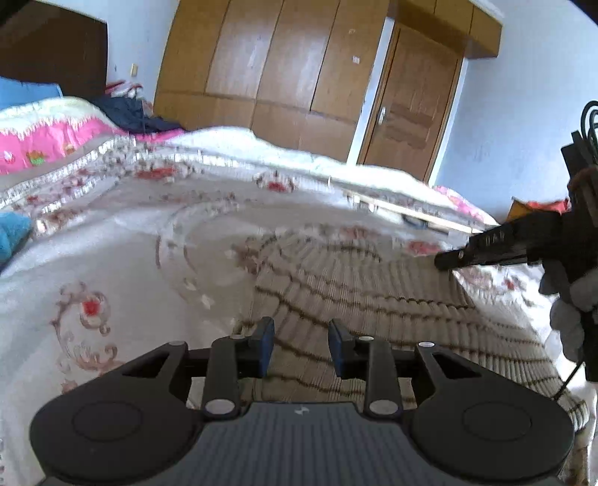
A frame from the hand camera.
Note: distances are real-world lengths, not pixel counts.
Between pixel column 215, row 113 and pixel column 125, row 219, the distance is 2.00m.
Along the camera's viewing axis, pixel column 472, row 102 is 2.21m out.
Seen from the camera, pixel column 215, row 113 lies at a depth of 1.88m.
